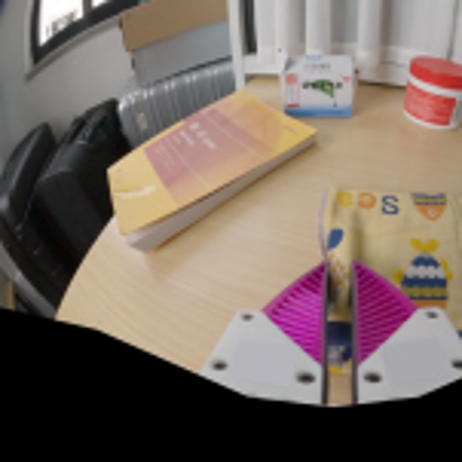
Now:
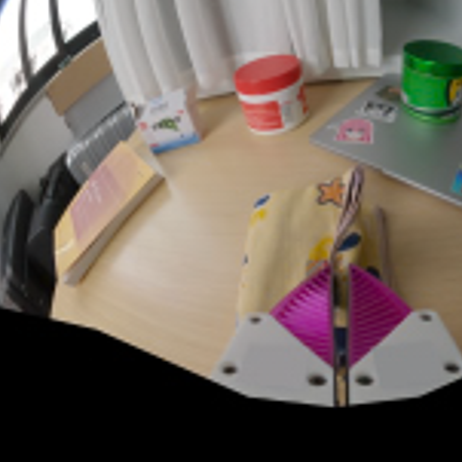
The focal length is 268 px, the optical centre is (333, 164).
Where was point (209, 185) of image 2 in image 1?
[385, 160]
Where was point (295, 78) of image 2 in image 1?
out of view
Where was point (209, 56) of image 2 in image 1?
[375, 37]
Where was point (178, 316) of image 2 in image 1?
hidden
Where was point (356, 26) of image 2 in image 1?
out of view
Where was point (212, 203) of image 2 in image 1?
[398, 178]
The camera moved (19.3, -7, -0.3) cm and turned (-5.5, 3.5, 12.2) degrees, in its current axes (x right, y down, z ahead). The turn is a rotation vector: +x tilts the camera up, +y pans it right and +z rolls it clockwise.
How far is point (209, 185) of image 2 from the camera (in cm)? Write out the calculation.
Same point in image 1: (385, 160)
Lens distortion: too large to triangulate
Estimated depth ≈ 31.2 cm
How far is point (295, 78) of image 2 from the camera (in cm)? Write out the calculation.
Same point in image 1: out of view, so can't triangulate
Estimated depth ≈ 33.6 cm
